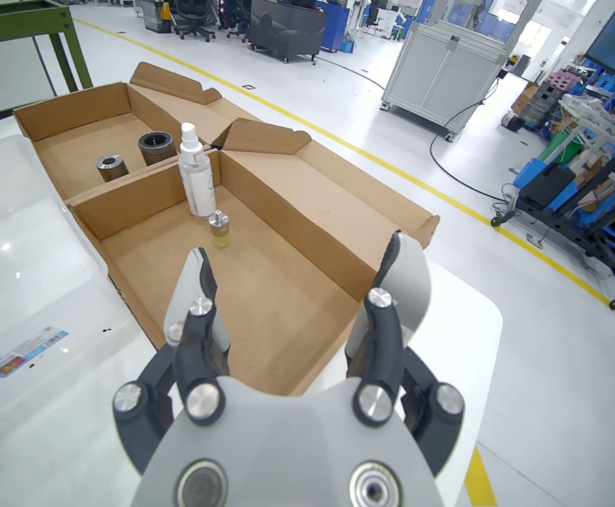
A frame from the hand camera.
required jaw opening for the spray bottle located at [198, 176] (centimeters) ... 4.0
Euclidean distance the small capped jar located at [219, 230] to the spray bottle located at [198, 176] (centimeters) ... 7.6
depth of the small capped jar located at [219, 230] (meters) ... 0.310
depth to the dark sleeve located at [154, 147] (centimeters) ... 34.2
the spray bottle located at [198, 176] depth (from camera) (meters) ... 0.304
